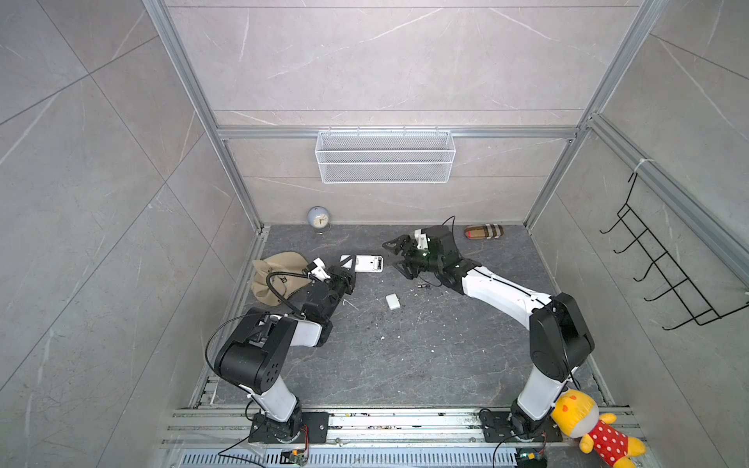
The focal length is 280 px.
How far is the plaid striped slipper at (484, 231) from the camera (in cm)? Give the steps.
Opposite edges: (464, 231), (503, 231)
True size: about 16.0 cm
Size in the image = 503 - 464 = 39 px
Distance from the camera = focal length * true size / size in the image = 280 * 16.0 / 39 = 114.9 cm
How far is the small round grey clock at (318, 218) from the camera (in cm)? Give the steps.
Opposite edges: (318, 204), (318, 233)
True size: about 12.3 cm
Size in the image = 233 - 204 = 29 px
Distance from the camera = focal length * true size / size in the image = 280 * 12.3 / 29 = 118.8 cm
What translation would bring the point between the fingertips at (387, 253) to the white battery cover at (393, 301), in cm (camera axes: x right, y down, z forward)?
2.2, 16.8, 12.8
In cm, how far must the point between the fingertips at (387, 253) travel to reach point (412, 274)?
10.4
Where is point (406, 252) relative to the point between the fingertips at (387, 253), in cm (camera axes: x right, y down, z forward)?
4.8, -0.6, -10.0
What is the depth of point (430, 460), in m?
0.71
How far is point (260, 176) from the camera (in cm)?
108.3
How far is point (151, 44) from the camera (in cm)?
68.7
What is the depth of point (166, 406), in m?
0.75
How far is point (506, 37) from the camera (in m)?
0.75
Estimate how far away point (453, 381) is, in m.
0.83
